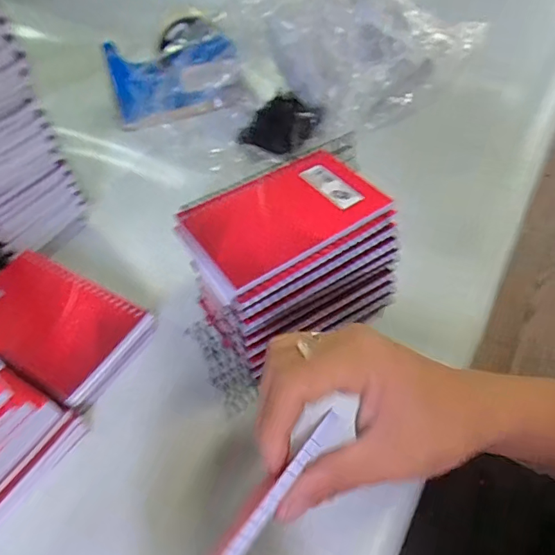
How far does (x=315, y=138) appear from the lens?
1.545 ft

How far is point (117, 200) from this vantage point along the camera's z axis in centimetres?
49.5

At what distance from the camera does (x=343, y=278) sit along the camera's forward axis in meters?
0.339

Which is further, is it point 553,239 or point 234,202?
point 553,239

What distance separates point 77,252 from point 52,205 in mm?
53

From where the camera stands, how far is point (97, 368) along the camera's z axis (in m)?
0.330

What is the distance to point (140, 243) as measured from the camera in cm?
47.0

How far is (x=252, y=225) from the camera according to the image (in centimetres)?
32.6

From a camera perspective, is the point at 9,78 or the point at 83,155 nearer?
the point at 9,78

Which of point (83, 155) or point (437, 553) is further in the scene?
point (83, 155)

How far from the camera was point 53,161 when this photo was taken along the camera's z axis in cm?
40.8

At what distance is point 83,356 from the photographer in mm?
335

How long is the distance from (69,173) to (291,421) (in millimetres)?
326

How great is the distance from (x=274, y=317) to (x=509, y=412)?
14.8 centimetres

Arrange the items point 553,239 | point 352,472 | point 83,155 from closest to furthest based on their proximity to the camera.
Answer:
point 352,472 < point 83,155 < point 553,239

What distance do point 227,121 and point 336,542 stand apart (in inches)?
17.10

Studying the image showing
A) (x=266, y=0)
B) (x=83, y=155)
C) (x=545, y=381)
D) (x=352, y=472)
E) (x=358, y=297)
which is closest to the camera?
(x=352, y=472)

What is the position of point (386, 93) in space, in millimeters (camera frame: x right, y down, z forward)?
(117, -198, 512)

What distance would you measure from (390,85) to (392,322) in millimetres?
260

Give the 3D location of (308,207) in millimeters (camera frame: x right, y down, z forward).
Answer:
(21, -49, 332)

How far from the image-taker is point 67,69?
751 millimetres

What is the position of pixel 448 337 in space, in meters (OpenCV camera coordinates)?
(0.141, 0.050, 0.393)

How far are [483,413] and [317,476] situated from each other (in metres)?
0.088
